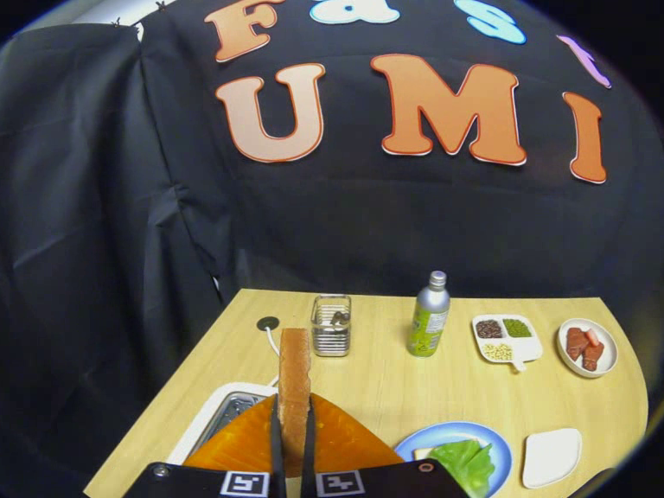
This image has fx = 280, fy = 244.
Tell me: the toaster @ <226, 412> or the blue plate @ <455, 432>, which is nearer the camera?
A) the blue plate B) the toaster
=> B
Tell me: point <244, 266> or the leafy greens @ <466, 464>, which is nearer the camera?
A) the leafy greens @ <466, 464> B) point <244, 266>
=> A
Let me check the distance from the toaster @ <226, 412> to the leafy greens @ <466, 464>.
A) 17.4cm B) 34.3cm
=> B
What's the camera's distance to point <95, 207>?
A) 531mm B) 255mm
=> A
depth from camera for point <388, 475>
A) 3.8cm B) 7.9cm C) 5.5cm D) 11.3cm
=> C
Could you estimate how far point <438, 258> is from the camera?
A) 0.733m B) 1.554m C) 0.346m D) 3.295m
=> A
